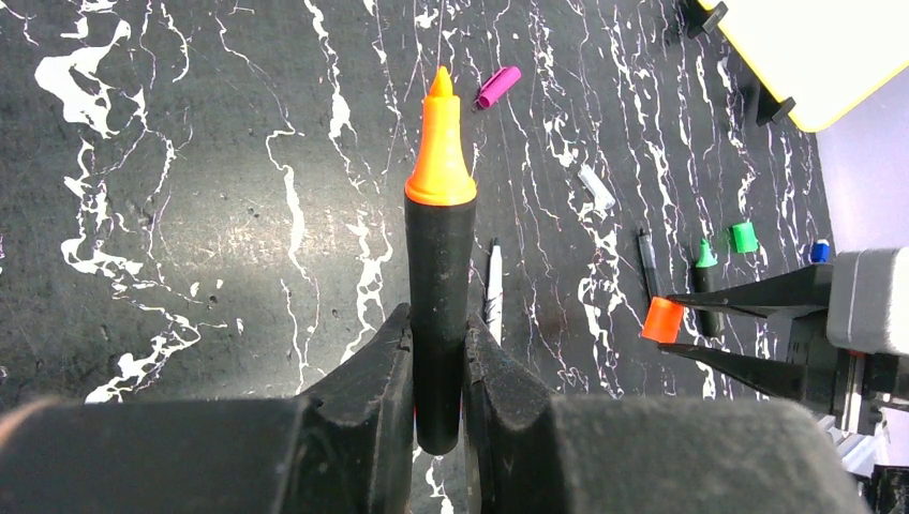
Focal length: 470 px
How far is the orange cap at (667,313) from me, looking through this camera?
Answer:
13 in
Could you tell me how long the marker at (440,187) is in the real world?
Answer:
4 in
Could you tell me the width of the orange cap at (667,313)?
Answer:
1 in
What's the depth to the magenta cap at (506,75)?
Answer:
13 in
